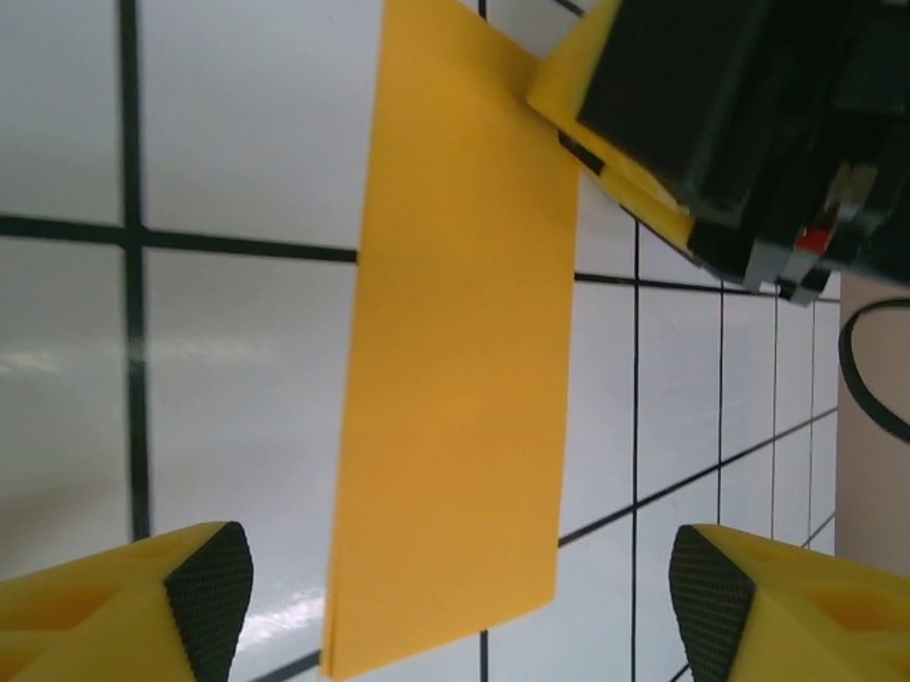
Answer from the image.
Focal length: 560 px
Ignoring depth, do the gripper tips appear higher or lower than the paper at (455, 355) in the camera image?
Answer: In the camera image, the gripper tips appear lower than the paper at (455, 355).
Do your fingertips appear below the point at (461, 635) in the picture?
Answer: No.
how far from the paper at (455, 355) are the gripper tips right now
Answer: I estimate 0.08 m.
